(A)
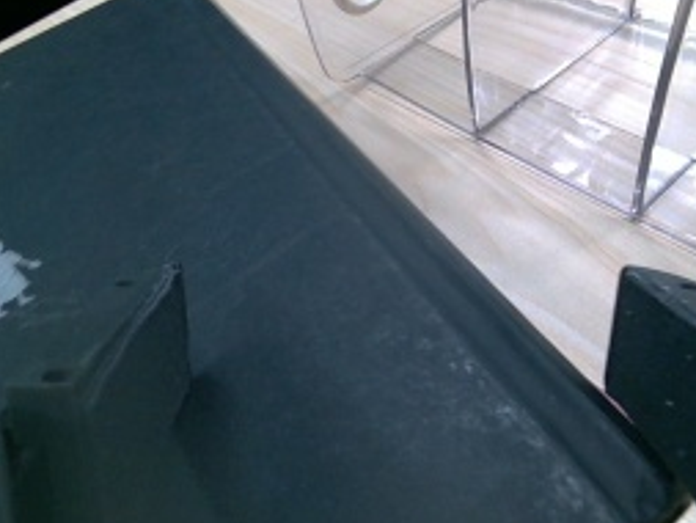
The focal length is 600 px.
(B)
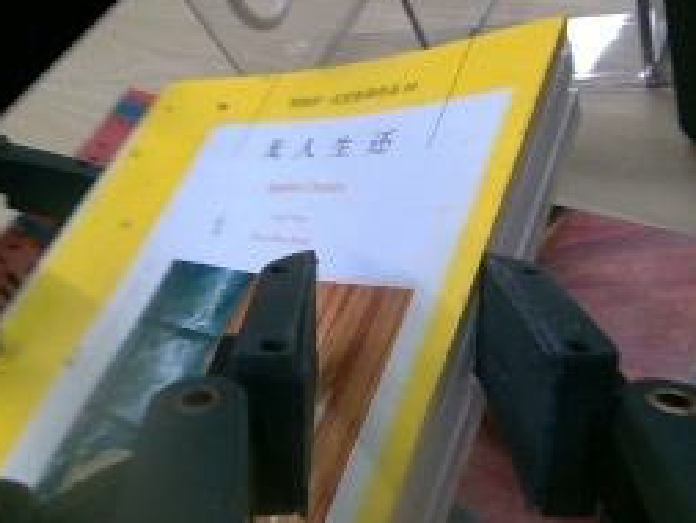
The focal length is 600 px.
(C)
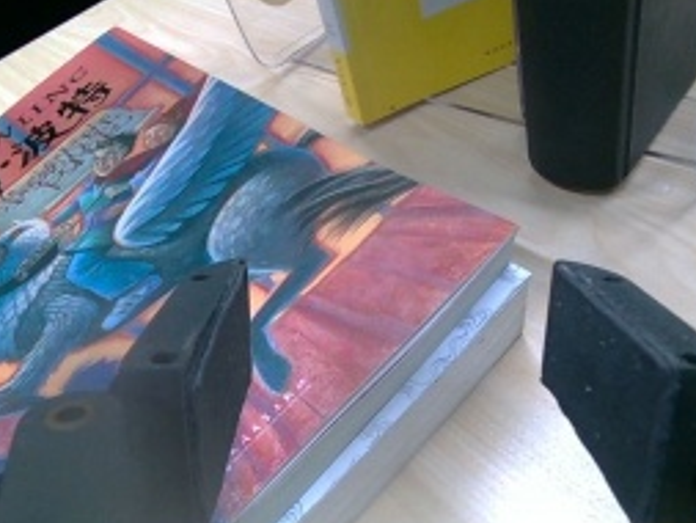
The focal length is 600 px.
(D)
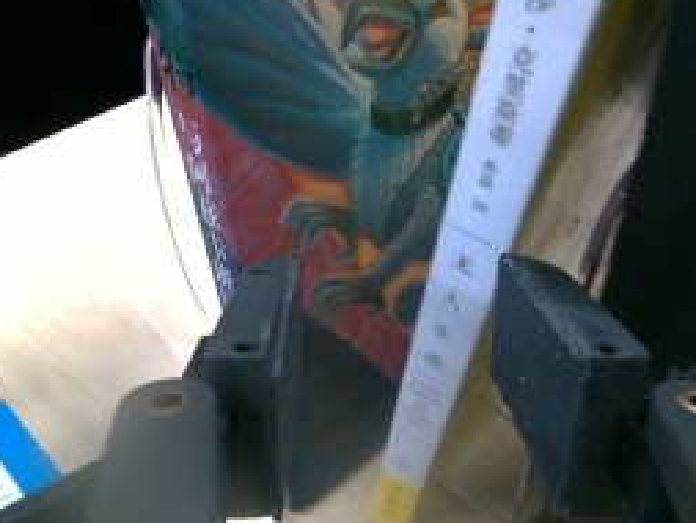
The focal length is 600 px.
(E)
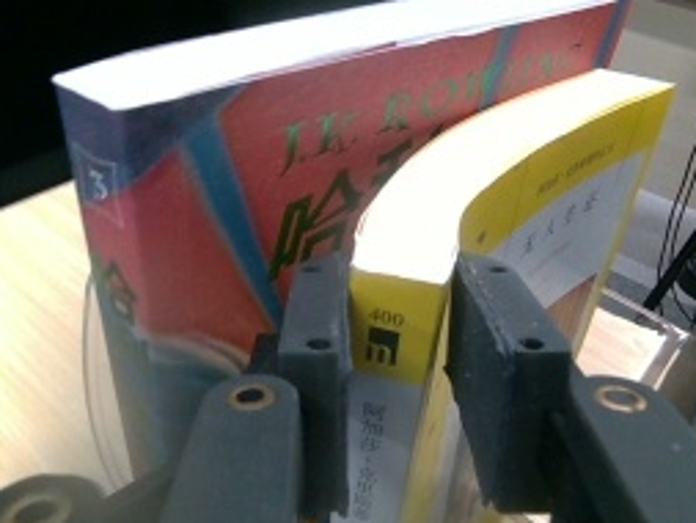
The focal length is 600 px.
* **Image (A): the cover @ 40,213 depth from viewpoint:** 6.4 inches
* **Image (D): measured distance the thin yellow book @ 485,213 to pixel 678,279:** 1.4 inches
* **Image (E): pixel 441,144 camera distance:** 4.7 inches
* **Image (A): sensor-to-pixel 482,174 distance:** 10.2 inches
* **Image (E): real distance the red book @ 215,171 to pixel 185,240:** 0.5 inches
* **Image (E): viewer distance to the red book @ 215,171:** 3.7 inches
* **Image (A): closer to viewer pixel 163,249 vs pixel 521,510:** pixel 521,510
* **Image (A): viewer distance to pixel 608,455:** 3.3 inches
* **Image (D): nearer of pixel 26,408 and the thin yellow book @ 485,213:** the thin yellow book @ 485,213
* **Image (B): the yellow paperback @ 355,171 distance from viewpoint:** 5.5 inches
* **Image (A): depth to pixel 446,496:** 3.3 inches
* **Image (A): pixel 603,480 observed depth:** 3.2 inches
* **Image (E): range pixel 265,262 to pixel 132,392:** 1.2 inches
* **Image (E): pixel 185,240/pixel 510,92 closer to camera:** pixel 185,240
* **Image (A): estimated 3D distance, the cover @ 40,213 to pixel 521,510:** 5.6 inches
